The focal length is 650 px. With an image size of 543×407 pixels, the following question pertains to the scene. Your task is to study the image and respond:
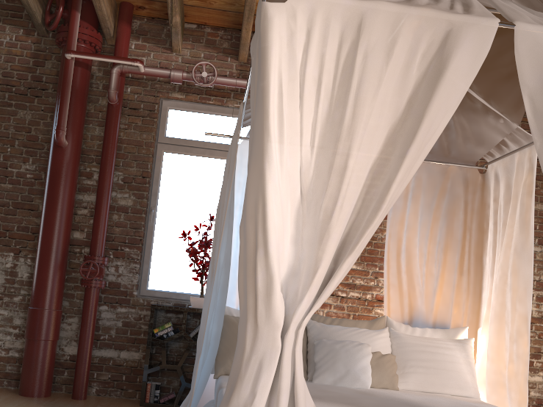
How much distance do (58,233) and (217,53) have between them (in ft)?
6.97

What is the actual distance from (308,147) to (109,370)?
152 inches

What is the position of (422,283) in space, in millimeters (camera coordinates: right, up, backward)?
(1066, -563, -4550)

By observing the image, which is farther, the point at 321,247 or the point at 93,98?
the point at 93,98

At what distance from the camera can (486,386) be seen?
413cm

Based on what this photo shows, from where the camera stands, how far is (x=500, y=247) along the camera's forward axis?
14.2 feet

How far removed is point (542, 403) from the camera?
5841 mm

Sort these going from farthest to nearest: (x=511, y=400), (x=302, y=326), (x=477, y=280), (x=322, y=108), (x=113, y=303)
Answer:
(x=113, y=303) → (x=477, y=280) → (x=511, y=400) → (x=322, y=108) → (x=302, y=326)

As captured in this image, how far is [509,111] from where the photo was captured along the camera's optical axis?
3.92 m

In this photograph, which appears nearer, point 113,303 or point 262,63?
point 262,63

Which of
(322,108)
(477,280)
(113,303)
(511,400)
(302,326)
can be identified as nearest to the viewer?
(302,326)

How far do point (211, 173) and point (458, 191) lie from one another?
2.26 m

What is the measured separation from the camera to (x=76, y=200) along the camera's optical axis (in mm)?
5679

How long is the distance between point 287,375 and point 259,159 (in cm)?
76

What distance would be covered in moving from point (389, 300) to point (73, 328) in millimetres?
2760

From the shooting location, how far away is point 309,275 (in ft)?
7.41

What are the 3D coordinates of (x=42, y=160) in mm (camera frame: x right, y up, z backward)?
(-2001, 371, -5699)

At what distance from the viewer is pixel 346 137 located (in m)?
2.32

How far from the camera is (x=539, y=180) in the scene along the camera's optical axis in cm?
612

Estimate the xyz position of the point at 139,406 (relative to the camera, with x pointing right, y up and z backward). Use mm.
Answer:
(-1081, -1667, -5199)

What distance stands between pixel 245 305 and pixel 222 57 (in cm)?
406

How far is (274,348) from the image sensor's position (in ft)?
7.22

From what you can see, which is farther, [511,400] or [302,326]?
[511,400]
